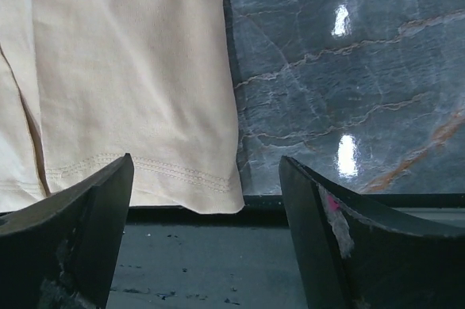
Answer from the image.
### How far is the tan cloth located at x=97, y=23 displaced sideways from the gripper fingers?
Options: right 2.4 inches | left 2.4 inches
left 2.4 inches

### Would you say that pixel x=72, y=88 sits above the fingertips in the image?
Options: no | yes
yes

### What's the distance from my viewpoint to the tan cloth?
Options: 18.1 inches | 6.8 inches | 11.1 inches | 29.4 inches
6.8 inches

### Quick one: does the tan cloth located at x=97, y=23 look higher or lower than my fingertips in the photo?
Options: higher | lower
higher

